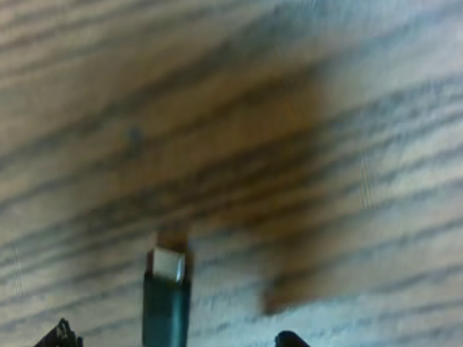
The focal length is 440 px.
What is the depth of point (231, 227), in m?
0.10
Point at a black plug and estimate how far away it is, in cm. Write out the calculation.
Pixel: (168, 282)
Opposite edges: (143, 341), (185, 342)
Span in pixels = √((185 - 143)² + (342 - 341)²) = 42 px
True span ≈ 1.1 cm
Distance = focal length × true span / span in pixels = 440 × 1.1 / 42 = 11.5 cm
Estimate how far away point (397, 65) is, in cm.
9.0
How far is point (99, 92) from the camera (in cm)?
10.0
